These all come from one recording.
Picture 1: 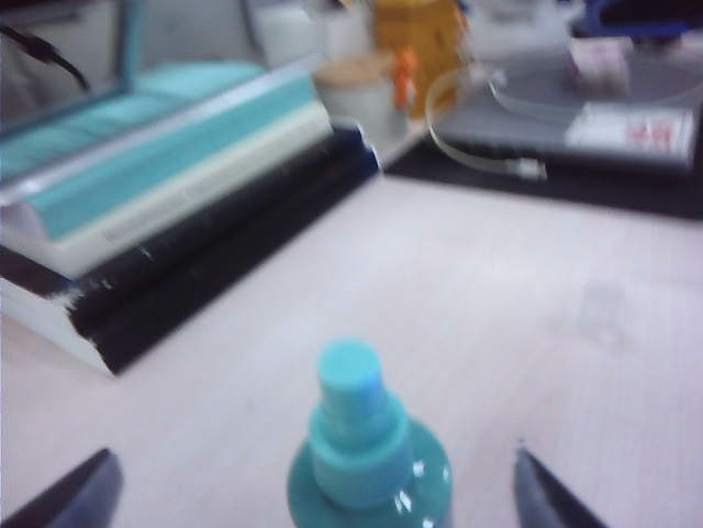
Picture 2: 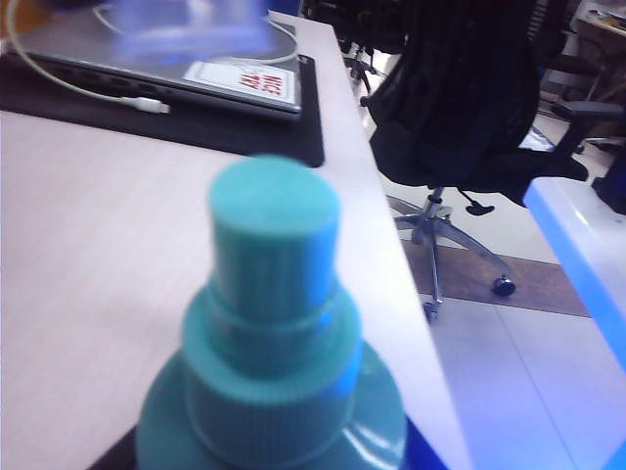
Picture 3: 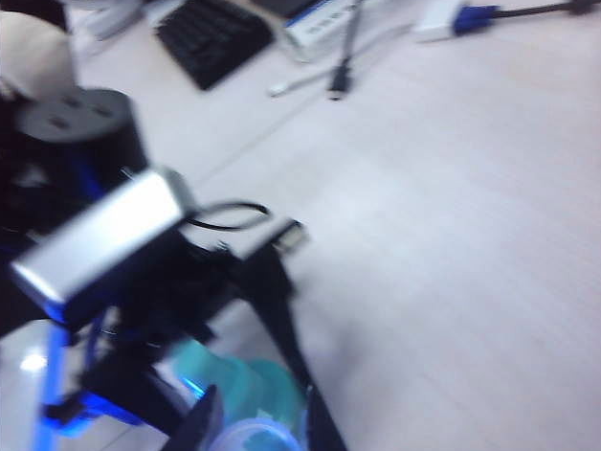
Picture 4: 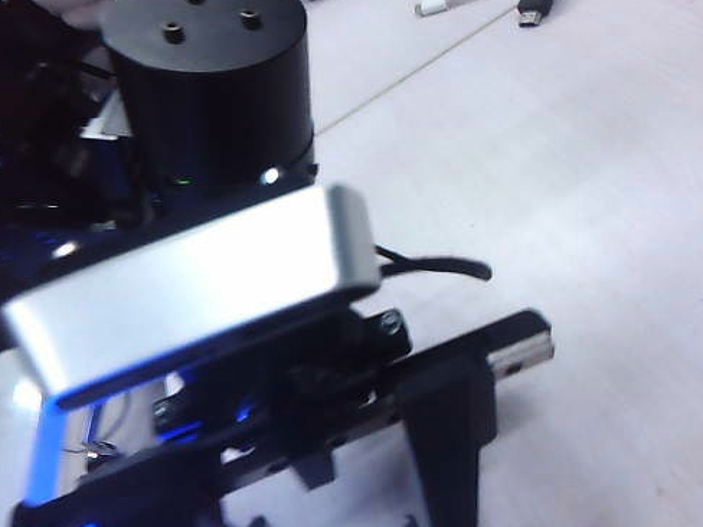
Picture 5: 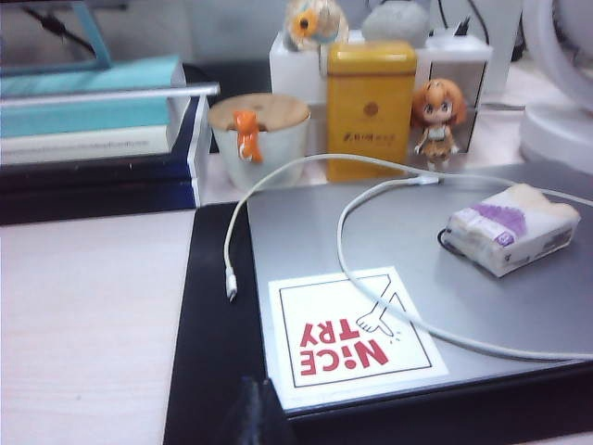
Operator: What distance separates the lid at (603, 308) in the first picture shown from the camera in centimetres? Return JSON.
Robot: {"estimate_cm": 28.7}
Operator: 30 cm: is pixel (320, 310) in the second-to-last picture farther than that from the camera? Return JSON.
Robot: {"estimate": false}
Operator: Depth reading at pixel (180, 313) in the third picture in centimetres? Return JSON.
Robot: {"estimate_cm": 22.9}
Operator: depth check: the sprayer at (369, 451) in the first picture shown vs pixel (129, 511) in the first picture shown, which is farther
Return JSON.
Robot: {"estimate": "pixel (129, 511) in the first picture shown"}
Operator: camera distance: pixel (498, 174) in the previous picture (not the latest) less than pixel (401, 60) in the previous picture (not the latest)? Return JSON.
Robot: {"estimate": true}
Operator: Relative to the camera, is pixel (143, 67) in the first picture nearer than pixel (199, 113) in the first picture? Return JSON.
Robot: {"estimate": false}
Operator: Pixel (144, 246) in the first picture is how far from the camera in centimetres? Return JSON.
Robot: {"estimate_cm": 30.6}
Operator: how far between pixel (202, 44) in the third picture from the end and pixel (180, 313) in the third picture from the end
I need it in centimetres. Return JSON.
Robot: {"estimate_cm": 47.2}
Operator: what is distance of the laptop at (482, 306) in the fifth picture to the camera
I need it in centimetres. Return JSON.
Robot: {"estimate_cm": 26.8}
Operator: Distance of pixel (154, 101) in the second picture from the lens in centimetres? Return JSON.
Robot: {"estimate_cm": 33.8}
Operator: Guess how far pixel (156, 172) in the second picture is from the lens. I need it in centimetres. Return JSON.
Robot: {"estimate_cm": 28.2}
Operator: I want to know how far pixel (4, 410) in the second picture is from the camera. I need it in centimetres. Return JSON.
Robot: {"estimate_cm": 14.4}
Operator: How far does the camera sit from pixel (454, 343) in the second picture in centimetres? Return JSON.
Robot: {"estimate_cm": 123.3}
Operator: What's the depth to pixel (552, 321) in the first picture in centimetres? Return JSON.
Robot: {"estimate_cm": 28.2}
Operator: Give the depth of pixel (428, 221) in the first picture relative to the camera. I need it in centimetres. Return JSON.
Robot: {"estimate_cm": 38.9}
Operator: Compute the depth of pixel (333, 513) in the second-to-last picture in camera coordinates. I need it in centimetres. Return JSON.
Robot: {"estimate_cm": 26.3}
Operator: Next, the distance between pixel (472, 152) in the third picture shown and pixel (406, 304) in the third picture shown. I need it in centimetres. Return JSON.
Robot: {"estimate_cm": 13.4}
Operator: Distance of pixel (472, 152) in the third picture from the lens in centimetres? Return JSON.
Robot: {"estimate_cm": 32.8}
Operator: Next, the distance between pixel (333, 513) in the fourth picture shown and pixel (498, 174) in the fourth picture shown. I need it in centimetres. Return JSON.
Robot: {"estimate_cm": 18.9}
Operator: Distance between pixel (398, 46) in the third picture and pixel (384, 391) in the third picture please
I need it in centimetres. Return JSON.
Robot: {"estimate_cm": 37.4}
